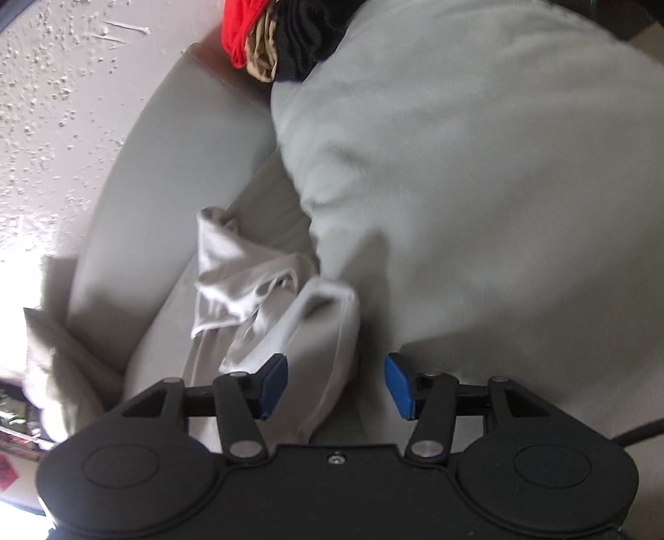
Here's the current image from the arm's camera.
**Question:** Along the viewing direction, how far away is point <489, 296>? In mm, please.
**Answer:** I'd say 120 millimetres.

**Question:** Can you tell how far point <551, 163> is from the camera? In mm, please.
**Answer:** 99 millimetres.

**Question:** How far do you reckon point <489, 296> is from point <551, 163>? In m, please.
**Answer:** About 0.064 metres apart.

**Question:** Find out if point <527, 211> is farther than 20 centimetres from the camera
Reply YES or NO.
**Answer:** NO

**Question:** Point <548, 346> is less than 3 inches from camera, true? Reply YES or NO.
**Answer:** NO

